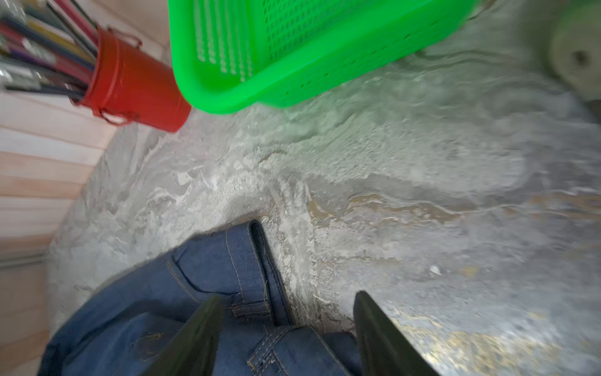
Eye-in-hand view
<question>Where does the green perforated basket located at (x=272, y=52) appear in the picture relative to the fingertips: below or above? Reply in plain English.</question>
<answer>The green perforated basket located at (x=272, y=52) appears above the fingertips in the picture.</answer>
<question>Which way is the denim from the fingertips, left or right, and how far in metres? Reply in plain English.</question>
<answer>About 0.260 m to the left, I think.</answer>
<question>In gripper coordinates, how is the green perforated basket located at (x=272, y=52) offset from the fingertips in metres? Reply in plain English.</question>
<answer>0.021 m to the left, 0.108 m up and 0.225 m forward from the fingertips.</answer>
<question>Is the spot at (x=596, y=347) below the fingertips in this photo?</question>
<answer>Yes.</answer>
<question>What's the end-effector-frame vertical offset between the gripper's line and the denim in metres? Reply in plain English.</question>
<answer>The denim is 0.240 m down.</answer>
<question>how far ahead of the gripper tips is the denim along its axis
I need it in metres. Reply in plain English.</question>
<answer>0.124 m.</answer>
